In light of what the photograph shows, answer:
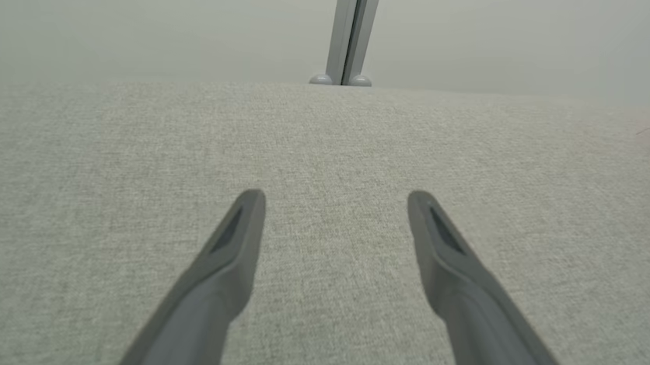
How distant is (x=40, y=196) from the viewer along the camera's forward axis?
0.589ft

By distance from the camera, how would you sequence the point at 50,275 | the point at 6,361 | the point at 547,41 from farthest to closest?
1. the point at 547,41
2. the point at 50,275
3. the point at 6,361

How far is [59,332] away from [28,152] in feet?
0.385

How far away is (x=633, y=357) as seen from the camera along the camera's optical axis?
148 mm

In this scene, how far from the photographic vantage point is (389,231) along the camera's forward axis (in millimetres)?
186

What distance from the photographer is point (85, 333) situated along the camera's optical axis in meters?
0.133

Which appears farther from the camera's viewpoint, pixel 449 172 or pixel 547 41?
pixel 547 41

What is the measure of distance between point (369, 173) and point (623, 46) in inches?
30.18

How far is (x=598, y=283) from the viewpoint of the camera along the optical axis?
0.580ft

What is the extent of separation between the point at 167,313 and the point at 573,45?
824 millimetres

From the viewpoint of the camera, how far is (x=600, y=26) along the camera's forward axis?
25.66 inches

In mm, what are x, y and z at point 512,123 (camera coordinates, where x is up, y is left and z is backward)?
(50, -160, -312)

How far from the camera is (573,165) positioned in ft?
0.861

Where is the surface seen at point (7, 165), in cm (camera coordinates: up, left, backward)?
(0.8, 15.8, -19.4)

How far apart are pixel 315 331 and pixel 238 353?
0.092 feet

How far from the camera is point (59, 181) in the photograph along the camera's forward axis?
18.8 cm

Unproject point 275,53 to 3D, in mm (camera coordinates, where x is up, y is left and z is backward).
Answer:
(198, 75, -587)

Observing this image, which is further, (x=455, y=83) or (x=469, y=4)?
(x=455, y=83)

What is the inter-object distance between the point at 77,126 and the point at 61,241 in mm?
96

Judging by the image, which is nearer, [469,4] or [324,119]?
[324,119]

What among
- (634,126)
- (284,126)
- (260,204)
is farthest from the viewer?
(634,126)

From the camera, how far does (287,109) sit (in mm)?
281

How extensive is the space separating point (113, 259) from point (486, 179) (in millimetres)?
203
